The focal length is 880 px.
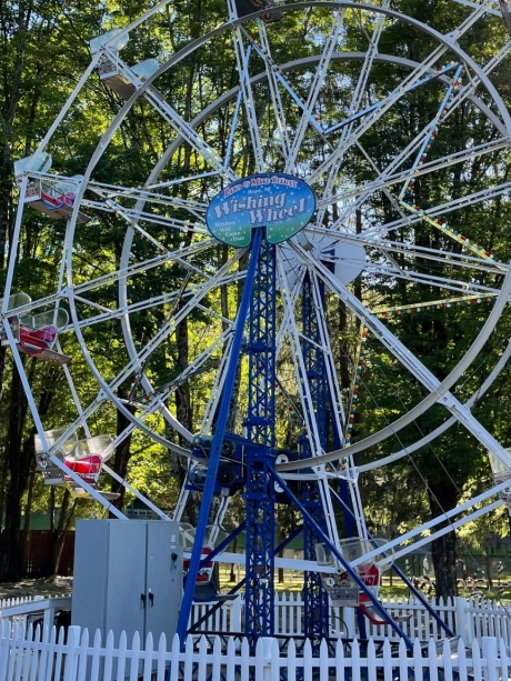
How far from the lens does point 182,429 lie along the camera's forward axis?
13302 millimetres

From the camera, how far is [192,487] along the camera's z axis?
461 inches

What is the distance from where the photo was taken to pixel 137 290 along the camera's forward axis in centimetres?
1809

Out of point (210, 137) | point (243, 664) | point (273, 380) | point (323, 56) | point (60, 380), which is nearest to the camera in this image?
point (243, 664)

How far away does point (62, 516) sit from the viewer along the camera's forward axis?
3166cm

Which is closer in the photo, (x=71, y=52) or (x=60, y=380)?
(x=71, y=52)

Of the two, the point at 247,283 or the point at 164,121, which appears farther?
the point at 164,121

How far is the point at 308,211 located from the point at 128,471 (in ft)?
63.8

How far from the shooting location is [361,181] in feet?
64.1

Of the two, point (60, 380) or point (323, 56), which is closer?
point (323, 56)

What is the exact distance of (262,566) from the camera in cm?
1058

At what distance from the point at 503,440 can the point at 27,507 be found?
2177 cm

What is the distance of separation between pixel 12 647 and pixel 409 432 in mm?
9943

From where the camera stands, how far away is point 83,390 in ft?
92.0

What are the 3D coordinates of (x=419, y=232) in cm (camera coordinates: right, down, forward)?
(355, -234, 1885)

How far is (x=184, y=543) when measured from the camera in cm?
1292

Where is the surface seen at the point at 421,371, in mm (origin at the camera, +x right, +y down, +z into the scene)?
(2117, 390, 11200)

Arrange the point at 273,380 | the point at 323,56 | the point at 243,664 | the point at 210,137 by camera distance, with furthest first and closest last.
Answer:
the point at 210,137, the point at 323,56, the point at 273,380, the point at 243,664

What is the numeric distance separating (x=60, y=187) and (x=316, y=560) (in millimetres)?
6754

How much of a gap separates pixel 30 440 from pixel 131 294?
1505 centimetres

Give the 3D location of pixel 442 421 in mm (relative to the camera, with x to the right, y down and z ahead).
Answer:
(3717, 1597, 17516)

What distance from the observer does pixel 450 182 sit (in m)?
18.2

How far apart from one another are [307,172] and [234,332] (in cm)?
444
